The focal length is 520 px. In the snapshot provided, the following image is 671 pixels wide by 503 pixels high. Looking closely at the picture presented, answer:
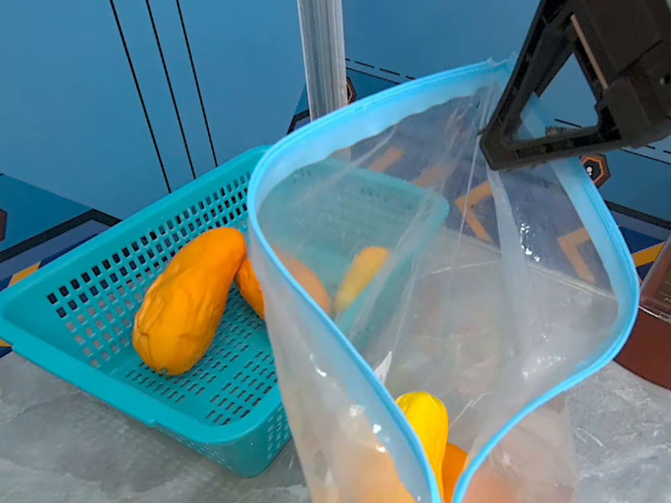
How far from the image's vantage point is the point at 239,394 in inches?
20.09

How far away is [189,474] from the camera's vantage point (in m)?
0.452

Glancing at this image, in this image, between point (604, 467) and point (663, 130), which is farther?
point (604, 467)

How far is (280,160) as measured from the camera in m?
0.177

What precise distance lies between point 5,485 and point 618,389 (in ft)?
1.776

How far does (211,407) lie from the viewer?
500 mm

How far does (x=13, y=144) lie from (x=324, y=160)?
1.565 ft

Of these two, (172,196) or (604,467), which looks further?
(172,196)

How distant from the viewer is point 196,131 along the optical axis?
712mm

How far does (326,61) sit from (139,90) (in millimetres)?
265

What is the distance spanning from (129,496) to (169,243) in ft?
0.807

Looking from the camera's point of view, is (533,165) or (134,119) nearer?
(533,165)

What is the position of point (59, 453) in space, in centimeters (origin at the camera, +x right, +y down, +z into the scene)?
(-22.5, 16.3, 48.5)

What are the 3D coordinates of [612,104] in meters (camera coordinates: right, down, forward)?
(0.088, -0.044, 0.155)

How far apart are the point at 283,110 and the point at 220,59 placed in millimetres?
124

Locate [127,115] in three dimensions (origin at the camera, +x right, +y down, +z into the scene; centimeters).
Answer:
(-21.2, -13.2, 64.4)

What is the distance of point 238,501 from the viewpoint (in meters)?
0.427

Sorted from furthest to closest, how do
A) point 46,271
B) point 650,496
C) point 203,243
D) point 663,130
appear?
1. point 203,243
2. point 46,271
3. point 650,496
4. point 663,130

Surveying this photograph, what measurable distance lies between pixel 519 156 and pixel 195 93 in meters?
0.544

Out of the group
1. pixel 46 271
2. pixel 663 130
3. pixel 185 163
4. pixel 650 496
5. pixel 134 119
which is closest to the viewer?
pixel 663 130

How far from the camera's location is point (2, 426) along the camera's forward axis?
0.514 m

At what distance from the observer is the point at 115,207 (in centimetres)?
66.4

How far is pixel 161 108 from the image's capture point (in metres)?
0.669
